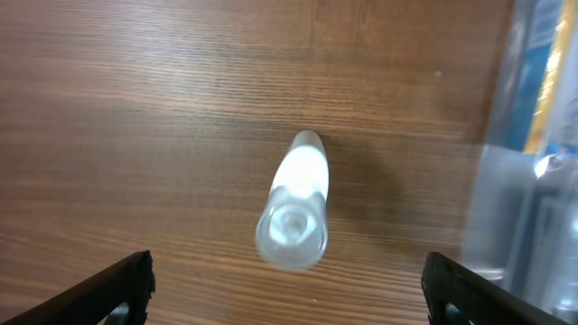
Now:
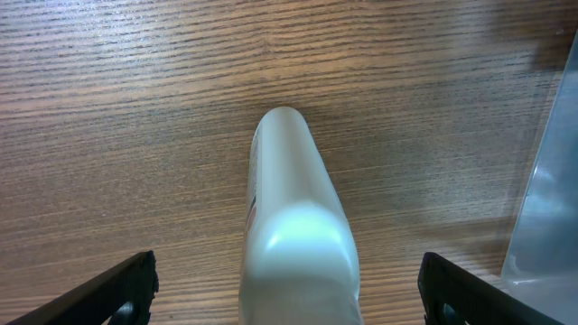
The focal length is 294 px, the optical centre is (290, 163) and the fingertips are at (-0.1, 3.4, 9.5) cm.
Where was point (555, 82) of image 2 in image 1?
[480, 151]
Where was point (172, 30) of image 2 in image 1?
[259, 79]
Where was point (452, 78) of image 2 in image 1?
[414, 135]
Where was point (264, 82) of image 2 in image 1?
[301, 116]
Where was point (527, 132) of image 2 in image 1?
[465, 181]
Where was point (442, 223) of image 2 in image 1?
[408, 239]
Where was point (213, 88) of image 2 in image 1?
[272, 114]
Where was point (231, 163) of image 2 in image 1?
[270, 161]
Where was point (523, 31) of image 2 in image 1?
[458, 115]
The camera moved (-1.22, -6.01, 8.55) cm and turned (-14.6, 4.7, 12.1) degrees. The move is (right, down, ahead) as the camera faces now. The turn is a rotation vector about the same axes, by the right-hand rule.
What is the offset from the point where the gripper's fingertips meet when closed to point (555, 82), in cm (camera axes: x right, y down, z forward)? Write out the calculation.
In image 1: (480, 151)
Lens distortion: small
Corrected for the turn = (480, 151) rotated by (14.6, -4.7, -12.1) degrees = (443, 38)
Parallax in x = 443 - 555 = -112 px
Pixels from centre = 443 - 290 = 153 px
Depth = (focal length * move right - pixels from centre * move ahead) / parallax = (294 * (-1.22) - 153 * 8.55) / (-112) = (-358.68 - 1308.15) / (-112) = -1666.83 / (-112) = 14.9 cm
Right of the camera ~ 13.7 cm
Down from the camera ~ -4.2 cm
From the fingertips = (right, down, depth) - fingertips = (13.7, -4.2, 14.9) - (-0.1, 3.4, 9.5) = (13.8, -7.6, 5.4) cm
Is that point where the fingertips would close? no
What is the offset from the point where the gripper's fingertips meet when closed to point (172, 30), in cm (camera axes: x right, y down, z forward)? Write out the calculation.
In image 1: (259, 79)
Lens distortion: small
Corrected for the turn = (259, 79) rotated by (14.6, -4.7, -12.1) degrees = (202, 1)
Parallax in x = 202 - 172 = 30 px
Pixels from centre = 202 - 290 = -88 px
Depth = (focal length * move right - pixels from centre * move ahead) / parallax = (294 * (-1.22) - (-88) * 8.55) / 30 = (-358.68 - (-752.4)) / 30 = 393.72 / 30 = 13.1 cm
Right of the camera = (x - centre x) * depth / focal length = (172 - 290) * 13.1 / 294 = -5.3 cm
Down from the camera = (y - centre y) * depth / focal length = (30 - 163) * 13.1 / 294 = -5.9 cm
From the fingertips = (right, down, depth) - fingertips = (-5.3, -5.9, 13.1) - (-0.1, 3.4, 9.5) = (-5.2, -9.3, 3.6) cm
Is that point where the fingertips would close? no
